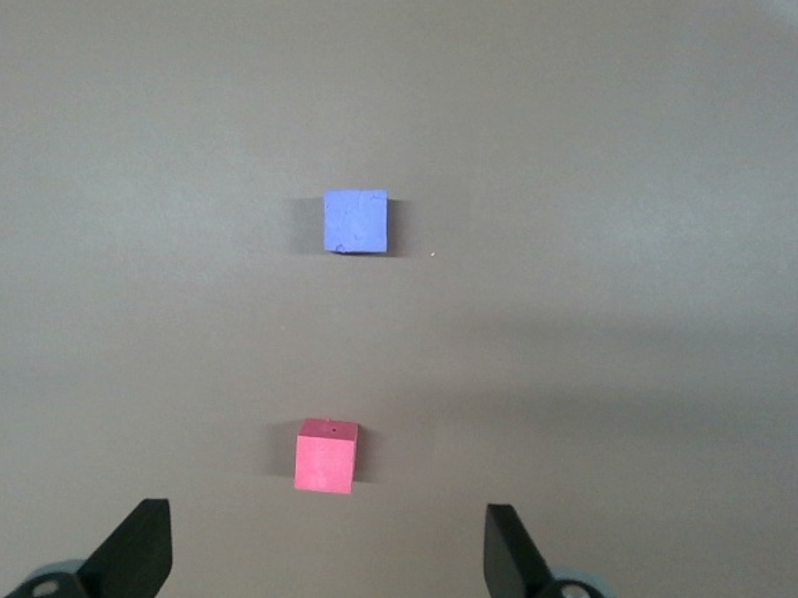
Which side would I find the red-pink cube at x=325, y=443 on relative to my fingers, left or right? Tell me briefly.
Easy: left.
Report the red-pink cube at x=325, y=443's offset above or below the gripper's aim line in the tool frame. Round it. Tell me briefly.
It's 9 cm down.
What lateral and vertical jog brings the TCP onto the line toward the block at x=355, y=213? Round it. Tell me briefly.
Jog 0 cm right and 15 cm up.
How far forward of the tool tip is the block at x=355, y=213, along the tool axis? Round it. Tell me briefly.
Around 37 cm to go.
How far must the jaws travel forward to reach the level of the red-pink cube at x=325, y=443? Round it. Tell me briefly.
It's 38 cm.
